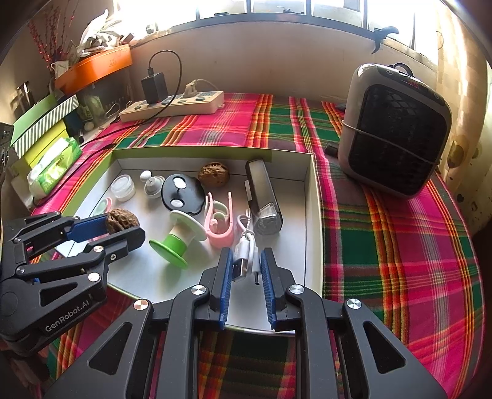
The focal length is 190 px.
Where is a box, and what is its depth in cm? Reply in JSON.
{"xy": [142, 275], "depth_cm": 12.9}
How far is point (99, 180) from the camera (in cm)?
18.0
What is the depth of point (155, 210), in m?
0.17
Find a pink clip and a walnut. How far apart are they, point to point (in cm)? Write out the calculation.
Pink clip: at (219, 240), depth: about 13.3 cm
Walnut: at (214, 175), depth: about 16.5 cm
Difference across the image: about 5.2 cm
Depth difference = 16.5 - 13.3 = 3.2 cm
Distance = sqrt(difference across the image^2 + depth difference^2) = sqrt(5.2^2 + 3.2^2) = 6.1 cm
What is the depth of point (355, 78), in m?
0.12
